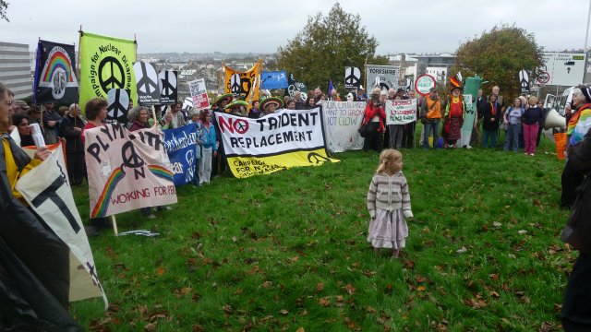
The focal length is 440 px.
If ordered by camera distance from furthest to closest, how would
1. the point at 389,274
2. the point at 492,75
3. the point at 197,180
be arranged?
the point at 492,75, the point at 197,180, the point at 389,274

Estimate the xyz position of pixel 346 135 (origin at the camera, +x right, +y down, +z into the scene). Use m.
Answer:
(1.77, -1.07, 15.29)

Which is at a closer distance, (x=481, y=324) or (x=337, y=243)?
(x=481, y=324)

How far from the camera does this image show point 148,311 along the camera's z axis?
5.06 m

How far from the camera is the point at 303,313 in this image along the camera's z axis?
498cm

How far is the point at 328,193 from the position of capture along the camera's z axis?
9594 mm

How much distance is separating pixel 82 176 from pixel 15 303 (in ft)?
27.5

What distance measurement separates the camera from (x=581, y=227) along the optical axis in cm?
341

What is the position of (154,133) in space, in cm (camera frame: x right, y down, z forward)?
(-261, -61, 822)

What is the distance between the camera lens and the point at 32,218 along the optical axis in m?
3.22

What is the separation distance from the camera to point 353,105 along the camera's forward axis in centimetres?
1536

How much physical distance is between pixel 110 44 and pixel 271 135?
555 cm

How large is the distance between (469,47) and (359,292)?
2616 cm

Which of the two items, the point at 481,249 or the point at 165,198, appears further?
the point at 165,198

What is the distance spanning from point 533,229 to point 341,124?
8.55 meters

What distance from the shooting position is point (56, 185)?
3.80m

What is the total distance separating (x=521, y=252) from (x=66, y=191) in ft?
19.3

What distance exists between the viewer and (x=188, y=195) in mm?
10055

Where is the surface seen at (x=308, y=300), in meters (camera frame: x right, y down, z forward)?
(0.16, 1.58, 5.23)

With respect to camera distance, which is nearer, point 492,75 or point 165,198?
point 165,198

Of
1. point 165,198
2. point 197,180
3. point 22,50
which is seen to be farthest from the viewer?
point 22,50

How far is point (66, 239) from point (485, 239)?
19.2 ft

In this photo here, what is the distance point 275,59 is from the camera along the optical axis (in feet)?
160
